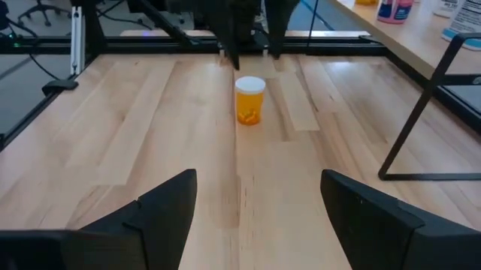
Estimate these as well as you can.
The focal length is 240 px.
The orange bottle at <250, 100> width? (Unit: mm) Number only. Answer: 41
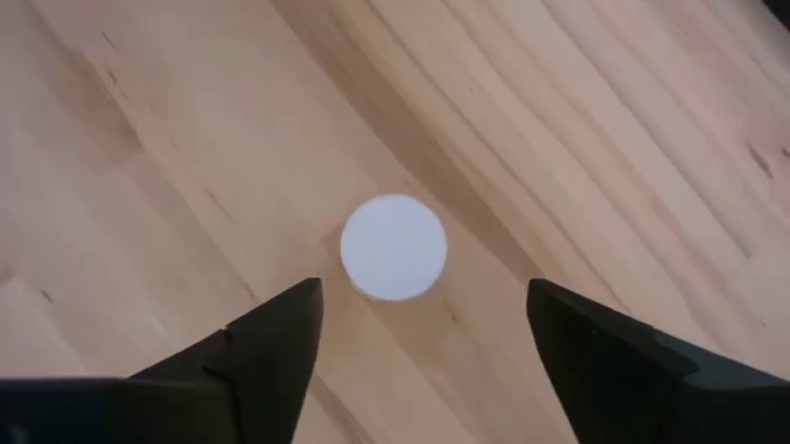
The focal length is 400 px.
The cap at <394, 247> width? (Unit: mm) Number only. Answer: 45
